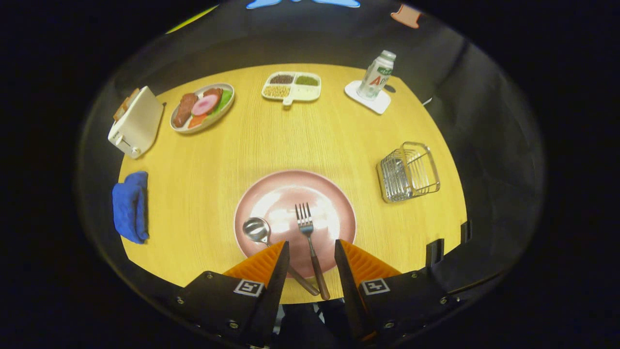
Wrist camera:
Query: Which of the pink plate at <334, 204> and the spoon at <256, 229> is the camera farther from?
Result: I'd go with the pink plate.
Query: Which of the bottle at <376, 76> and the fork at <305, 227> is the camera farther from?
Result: I'd go with the bottle.
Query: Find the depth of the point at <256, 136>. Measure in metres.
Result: 0.303 metres or so.
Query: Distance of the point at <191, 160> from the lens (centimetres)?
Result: I'd say 25.9 centimetres.
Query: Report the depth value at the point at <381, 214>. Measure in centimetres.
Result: Roughly 28.6 centimetres.
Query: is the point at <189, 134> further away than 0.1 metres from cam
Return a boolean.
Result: True
